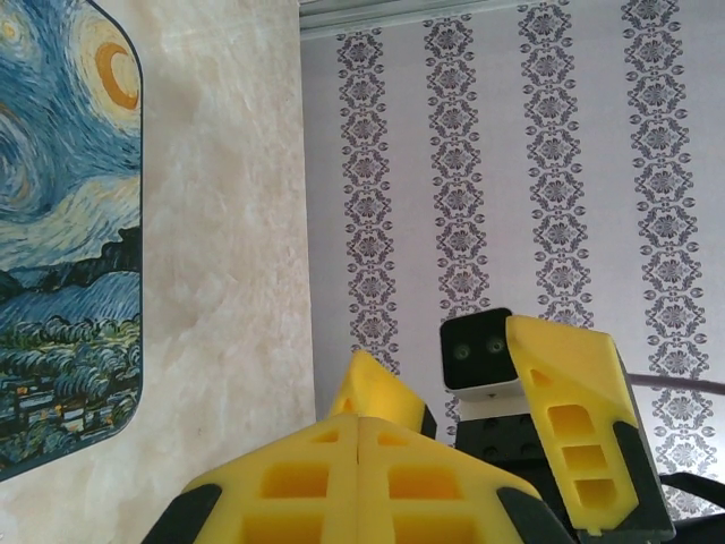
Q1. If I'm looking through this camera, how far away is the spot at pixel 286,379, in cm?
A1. approximately 48cm

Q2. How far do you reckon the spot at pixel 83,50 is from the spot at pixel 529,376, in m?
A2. approximately 0.16m

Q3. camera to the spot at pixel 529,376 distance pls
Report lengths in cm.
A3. approximately 13cm

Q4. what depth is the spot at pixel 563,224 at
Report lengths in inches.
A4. approximately 24in

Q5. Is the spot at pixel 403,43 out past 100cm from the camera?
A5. no

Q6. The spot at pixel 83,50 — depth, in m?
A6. approximately 0.13m

